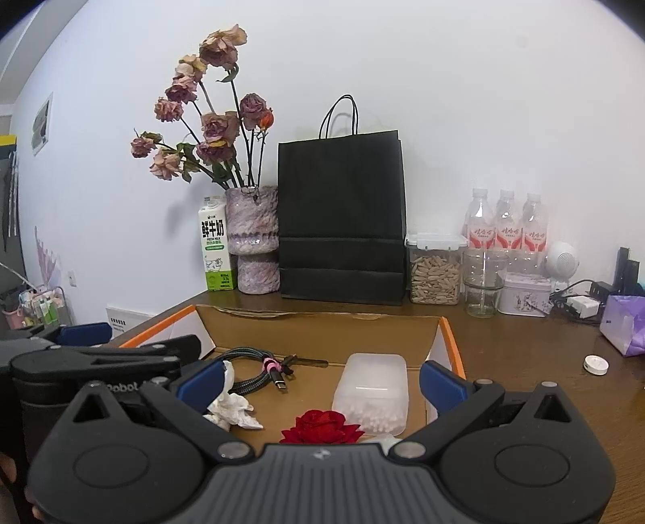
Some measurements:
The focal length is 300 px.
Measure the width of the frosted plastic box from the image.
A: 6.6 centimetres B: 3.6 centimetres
A
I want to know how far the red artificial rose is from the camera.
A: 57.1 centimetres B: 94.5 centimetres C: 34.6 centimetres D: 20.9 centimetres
D
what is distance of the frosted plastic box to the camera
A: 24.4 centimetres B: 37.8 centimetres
A
